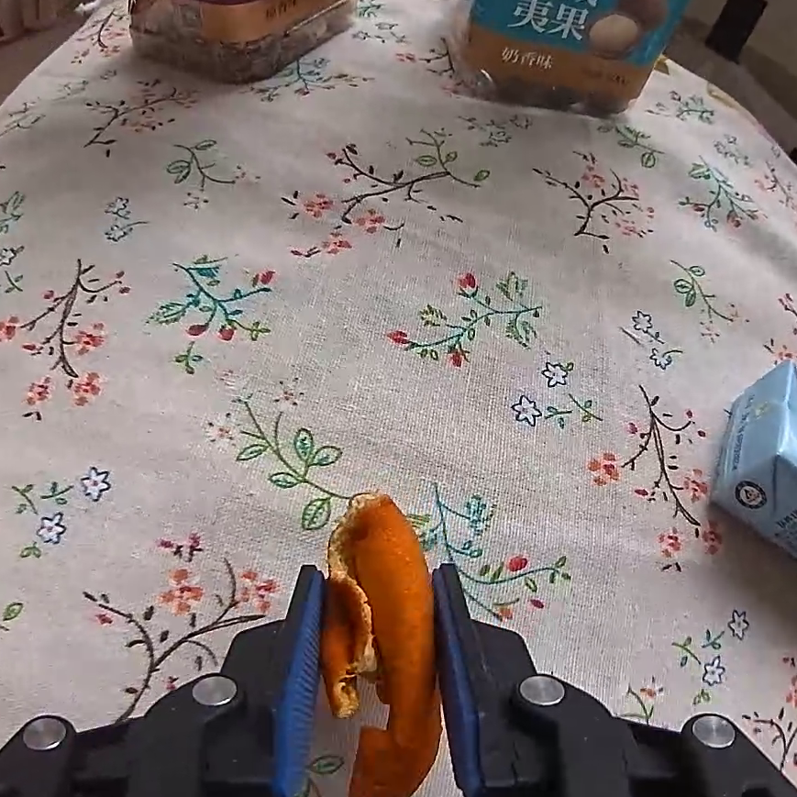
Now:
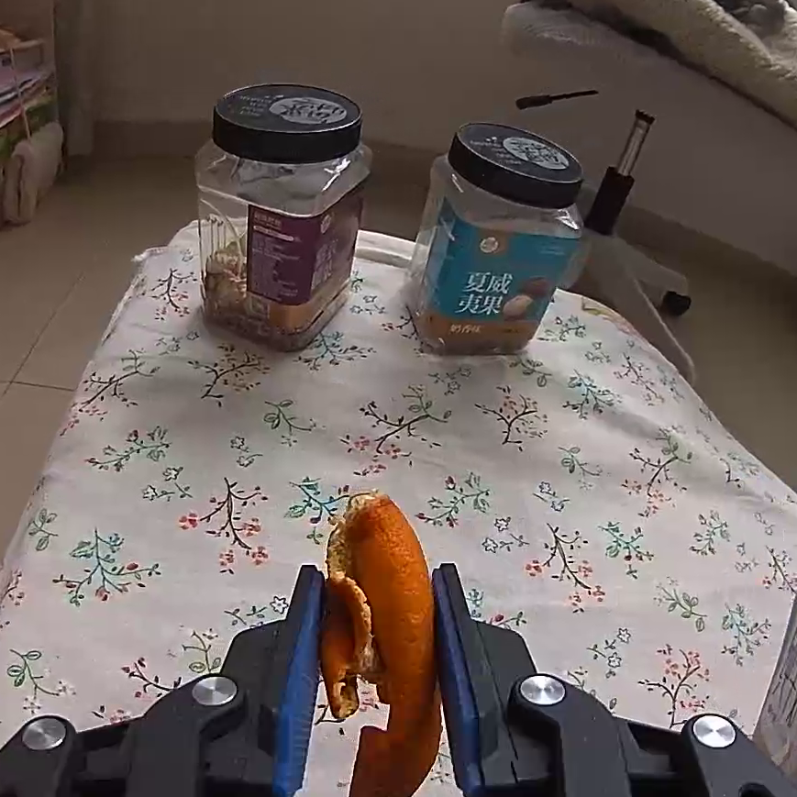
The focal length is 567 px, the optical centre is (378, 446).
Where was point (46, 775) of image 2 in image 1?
on the gripper
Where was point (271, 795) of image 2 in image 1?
on the gripper
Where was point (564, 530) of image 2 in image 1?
[668, 405]
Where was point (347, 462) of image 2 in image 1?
[284, 235]
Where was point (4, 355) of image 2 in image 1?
out of view
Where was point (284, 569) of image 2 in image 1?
[120, 416]
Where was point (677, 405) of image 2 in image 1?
out of view
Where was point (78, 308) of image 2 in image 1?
hidden
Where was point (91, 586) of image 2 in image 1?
out of view
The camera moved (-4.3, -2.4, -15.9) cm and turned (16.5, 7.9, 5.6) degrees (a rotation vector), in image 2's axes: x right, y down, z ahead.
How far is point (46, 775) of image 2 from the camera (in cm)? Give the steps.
Same point in image 1: it moves with the camera, so can't triangulate
Depth by eye ≈ 5.5 cm
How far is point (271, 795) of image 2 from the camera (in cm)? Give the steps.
Same point in image 1: it moves with the camera, so can't triangulate
Depth by eye ≈ 6.3 cm
